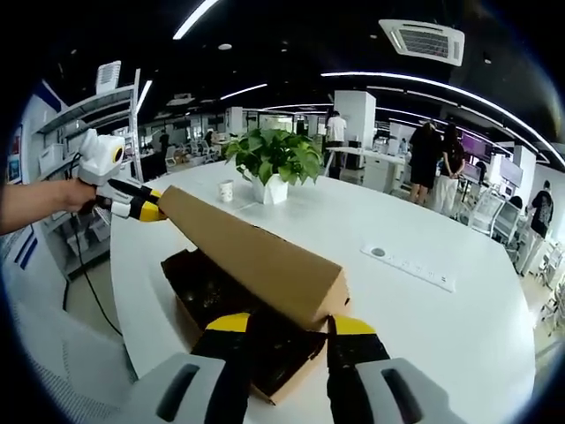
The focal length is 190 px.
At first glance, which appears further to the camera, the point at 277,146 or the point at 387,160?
the point at 387,160

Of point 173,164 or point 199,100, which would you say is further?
point 199,100

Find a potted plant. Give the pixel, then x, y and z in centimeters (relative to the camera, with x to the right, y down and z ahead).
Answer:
(268, 159), at (-6.9, -23.3, 61.0)

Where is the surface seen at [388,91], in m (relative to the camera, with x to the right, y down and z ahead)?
(2.884, -3.924, 3.746)

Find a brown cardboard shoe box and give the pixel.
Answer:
(282, 367)

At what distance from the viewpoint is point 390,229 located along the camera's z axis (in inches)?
23.23

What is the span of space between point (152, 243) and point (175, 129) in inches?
259.70

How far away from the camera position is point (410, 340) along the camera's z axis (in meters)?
0.236

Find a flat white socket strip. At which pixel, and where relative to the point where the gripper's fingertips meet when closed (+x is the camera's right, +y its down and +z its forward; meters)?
(410,265), offset (0.314, 0.048, 0.292)

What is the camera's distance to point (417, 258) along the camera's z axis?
0.444 m

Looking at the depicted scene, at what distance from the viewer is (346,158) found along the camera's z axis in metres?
4.171

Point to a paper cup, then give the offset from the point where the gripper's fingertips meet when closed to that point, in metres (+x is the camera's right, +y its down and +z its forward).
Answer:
(227, 189), offset (-0.267, -0.211, 0.606)

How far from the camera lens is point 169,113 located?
4528mm

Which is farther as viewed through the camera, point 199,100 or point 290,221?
point 199,100

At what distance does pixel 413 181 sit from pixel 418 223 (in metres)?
2.142

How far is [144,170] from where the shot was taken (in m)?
1.859

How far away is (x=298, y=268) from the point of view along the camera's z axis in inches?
4.18

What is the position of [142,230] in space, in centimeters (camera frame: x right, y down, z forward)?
(-54.4, 1.1, 53.8)

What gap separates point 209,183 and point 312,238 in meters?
0.786

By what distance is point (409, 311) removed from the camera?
295mm

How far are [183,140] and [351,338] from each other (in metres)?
7.047
